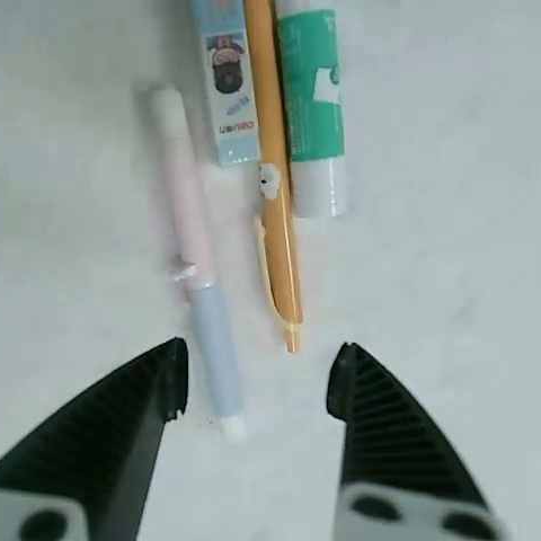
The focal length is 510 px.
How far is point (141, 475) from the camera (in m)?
0.100
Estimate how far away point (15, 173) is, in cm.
18.8
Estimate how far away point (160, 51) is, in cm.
18.7
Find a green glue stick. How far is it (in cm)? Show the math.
Location: (308, 21)
Opposite edges: (285, 109), (340, 105)
Apparent size = √((340 − 285)² + (109 − 105)²) = 55 px
Actual size ≈ 2.0 cm
Depth = focal length × actual size / apparent size = 510 × 2.0 / 55 = 18.5 cm
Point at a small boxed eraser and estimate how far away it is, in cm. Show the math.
Location: (236, 134)
Opposite edges: (206, 83), (251, 77)
Apparent size = √((251 − 206)² + (83 − 77)²) = 45 px
Actual size ≈ 1.6 cm
Depth = focal length × actual size / apparent size = 510 × 1.6 / 45 = 18.1 cm
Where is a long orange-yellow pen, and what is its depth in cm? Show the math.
Location: (277, 242)
Opposite edges: (261, 177), (289, 174)
Apparent size = √((289 − 261)² + (177 − 174)²) = 28 px
Actual size ≈ 1.1 cm
Depth = focal length × actual size / apparent size = 510 × 1.1 / 28 = 20.0 cm
